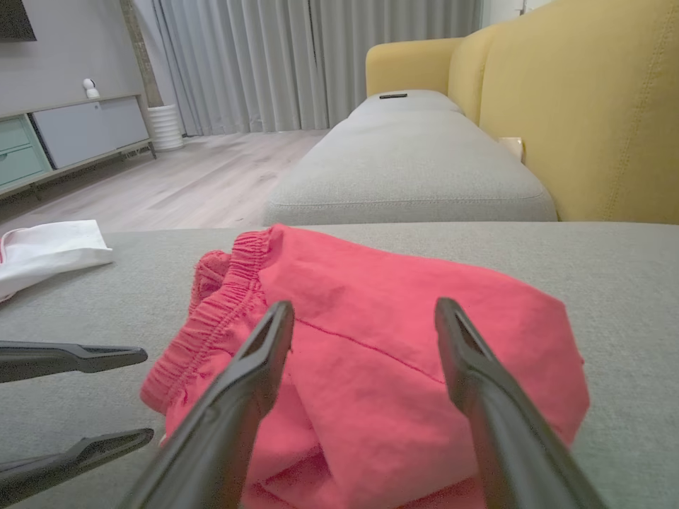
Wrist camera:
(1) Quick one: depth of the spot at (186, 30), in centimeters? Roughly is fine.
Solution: 364 centimeters.
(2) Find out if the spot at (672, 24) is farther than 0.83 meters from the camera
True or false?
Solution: False.
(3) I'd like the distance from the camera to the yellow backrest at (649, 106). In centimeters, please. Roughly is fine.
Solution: 45 centimeters.
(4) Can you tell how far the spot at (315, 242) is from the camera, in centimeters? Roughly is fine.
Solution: 19 centimeters.
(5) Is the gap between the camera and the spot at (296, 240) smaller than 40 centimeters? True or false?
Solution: True.
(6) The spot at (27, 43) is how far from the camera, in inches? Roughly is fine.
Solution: 94 inches.
